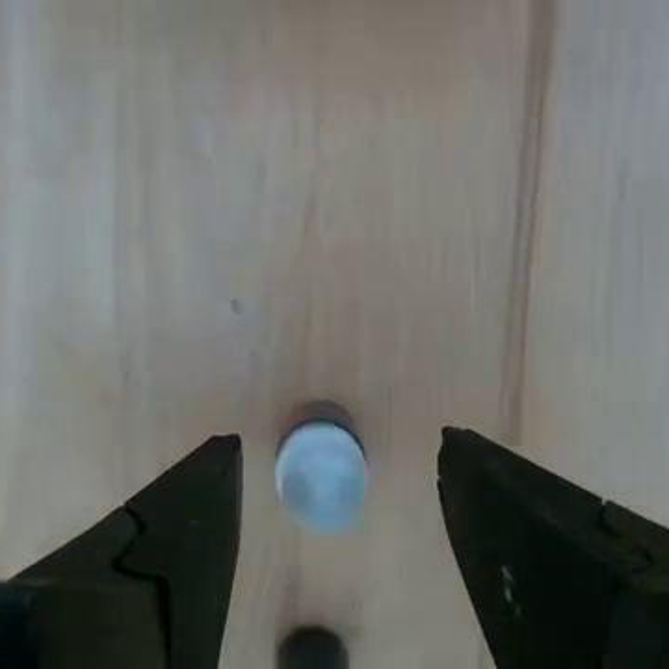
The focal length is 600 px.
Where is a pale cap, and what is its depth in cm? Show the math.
Location: (320, 471)
Endpoints: (275, 478), (365, 478)
Apparent size = 365 - 275 = 90 px
Actual size ≈ 1.8 cm
Depth = focal length · actual size / apparent size = 600 · 1.8 / 90 = 12.0 cm
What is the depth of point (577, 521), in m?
0.07
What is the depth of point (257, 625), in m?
0.15
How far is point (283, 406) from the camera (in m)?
0.14
